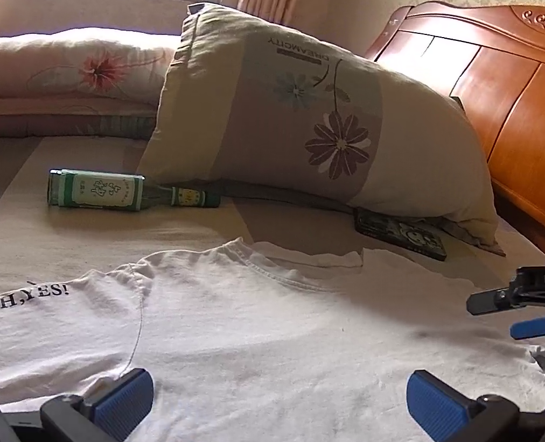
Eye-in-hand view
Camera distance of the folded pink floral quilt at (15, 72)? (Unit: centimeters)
About 61.4 centimeters.
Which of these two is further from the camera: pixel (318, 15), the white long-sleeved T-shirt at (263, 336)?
Pixel (318, 15).
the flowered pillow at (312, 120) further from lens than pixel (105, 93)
No.
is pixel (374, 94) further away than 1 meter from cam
No.
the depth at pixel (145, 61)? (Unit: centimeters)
About 69.8 centimeters.
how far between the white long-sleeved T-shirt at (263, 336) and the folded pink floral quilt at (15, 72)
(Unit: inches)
About 26.6 inches.
